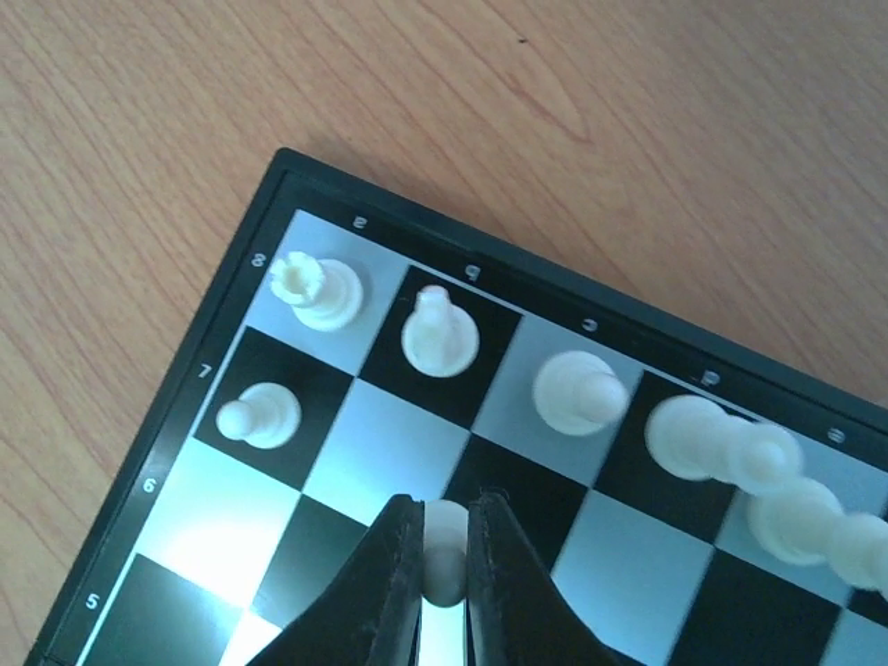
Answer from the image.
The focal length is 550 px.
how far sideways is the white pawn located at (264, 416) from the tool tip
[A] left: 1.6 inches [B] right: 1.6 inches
[A] left: 1.6 inches
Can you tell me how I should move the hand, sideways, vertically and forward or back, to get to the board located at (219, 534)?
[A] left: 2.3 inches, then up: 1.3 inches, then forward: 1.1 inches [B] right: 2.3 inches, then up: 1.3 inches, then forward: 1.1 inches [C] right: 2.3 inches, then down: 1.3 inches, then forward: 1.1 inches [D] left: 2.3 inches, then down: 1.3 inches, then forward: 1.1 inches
[D] left: 2.3 inches, then down: 1.3 inches, then forward: 1.1 inches
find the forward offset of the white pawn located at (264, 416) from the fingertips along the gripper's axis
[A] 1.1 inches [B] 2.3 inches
[A] 1.1 inches
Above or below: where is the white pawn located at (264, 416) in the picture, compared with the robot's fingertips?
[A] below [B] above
[B] above
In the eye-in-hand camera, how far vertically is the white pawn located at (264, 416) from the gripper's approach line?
Up: 0.1 inches
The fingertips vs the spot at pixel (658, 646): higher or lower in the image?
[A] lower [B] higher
[B] higher
